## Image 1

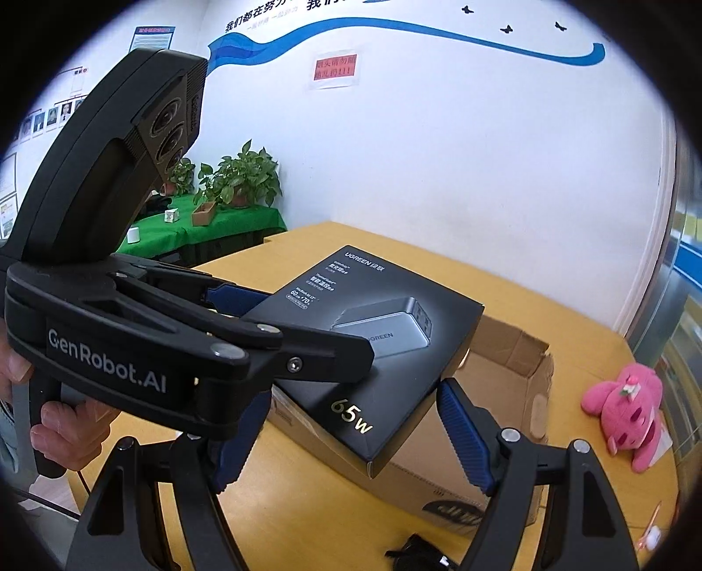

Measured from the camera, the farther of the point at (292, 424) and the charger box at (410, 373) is the point at (292, 424).
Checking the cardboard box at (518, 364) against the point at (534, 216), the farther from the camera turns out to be the point at (534, 216).
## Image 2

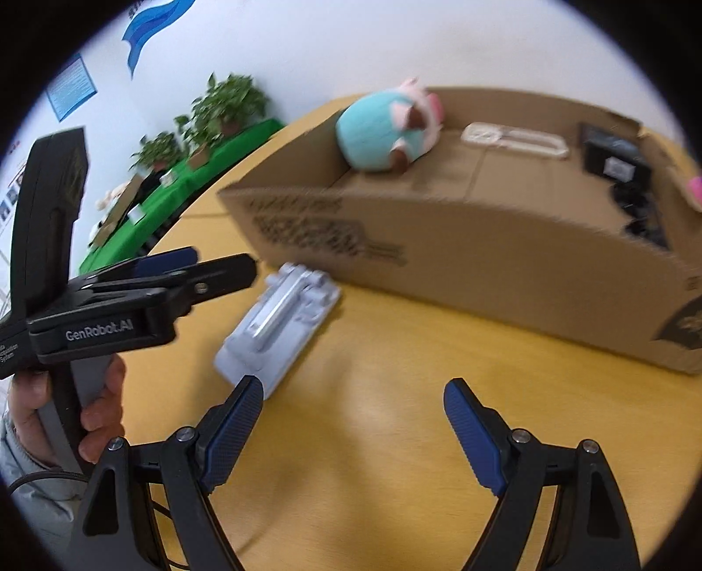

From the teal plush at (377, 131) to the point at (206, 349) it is 0.268 metres.
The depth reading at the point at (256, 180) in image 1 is 1.107 metres.
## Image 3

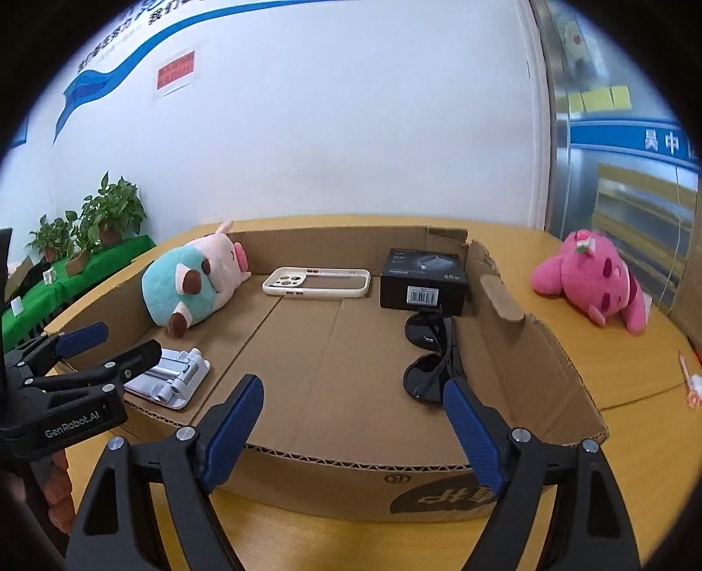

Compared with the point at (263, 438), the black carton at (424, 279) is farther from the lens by 0.119 metres.
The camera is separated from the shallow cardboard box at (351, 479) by 0.087 metres.
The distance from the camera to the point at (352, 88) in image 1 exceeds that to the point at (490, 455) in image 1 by 0.805 metres.
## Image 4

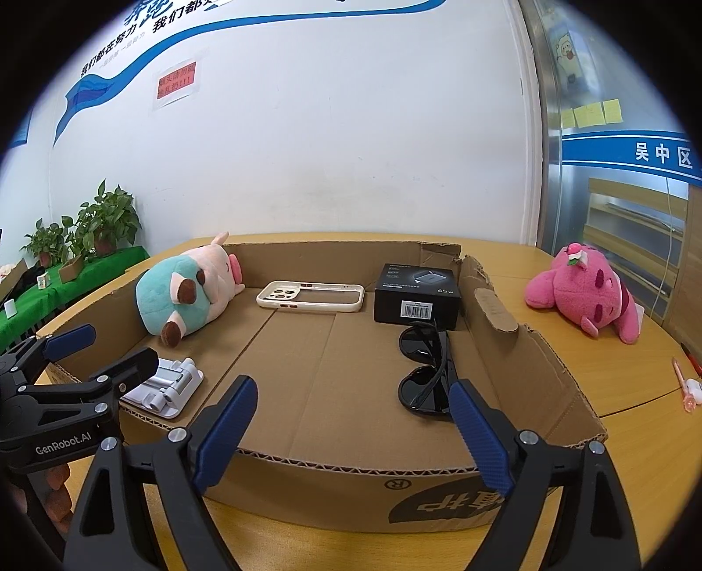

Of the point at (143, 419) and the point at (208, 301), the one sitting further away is the point at (208, 301).
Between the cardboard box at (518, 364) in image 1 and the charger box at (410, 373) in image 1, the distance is 0.435 metres.
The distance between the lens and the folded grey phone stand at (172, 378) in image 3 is 0.195 metres.
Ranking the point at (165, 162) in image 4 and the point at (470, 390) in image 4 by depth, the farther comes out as the point at (165, 162) in image 4.
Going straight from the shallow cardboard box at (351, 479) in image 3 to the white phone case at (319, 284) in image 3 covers 0.317 metres.
